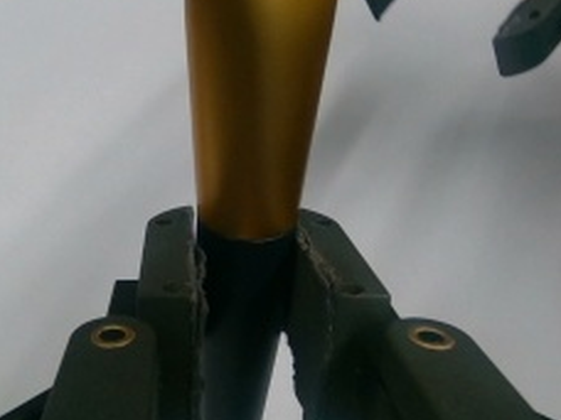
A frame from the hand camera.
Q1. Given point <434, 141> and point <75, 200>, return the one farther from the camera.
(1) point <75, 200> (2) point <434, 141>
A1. (2) point <434, 141>

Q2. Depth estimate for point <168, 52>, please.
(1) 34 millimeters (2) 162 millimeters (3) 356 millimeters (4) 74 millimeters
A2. (3) 356 millimeters

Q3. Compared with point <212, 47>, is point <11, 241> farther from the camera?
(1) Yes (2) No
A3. (1) Yes

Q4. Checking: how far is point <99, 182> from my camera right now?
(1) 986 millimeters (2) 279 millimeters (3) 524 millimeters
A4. (2) 279 millimeters

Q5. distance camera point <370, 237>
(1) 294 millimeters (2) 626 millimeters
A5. (1) 294 millimeters

